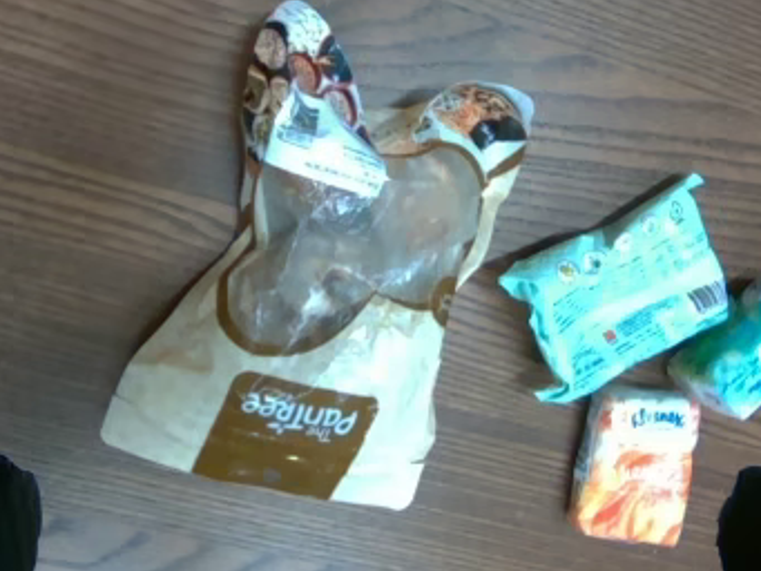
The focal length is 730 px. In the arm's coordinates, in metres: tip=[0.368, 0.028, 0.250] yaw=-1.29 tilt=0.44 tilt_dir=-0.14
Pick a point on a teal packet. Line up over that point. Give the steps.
Teal packet: at (621, 288)
Going straight down, the gripper lands at: (273, 293)
Offset right in the image ≈ 0.168 m
Offset up in the image ≈ -0.001 m
Image right, in the arm's axes = (cos(yaw), sin(yaw)) = (cos(-1.29), sin(-1.29)) = (0.277, -0.961)
Image up, in the arm's axes = (-sin(yaw), cos(yaw)) = (0.961, 0.277)
Move = offset right × image right + offset up × image up = 0.168 × (0.277, -0.961) + (-0.001) × (0.961, 0.277) = (0.046, -0.162) m
New position = tip + move = (0.368, 0.028) + (0.046, -0.162) = (0.414, -0.134) m
Distance to move = √(0.046² + (-0.162)²) = 0.168 m
Already lined up (within 0.02 m)? 0.168 ≥ 0.02, so no
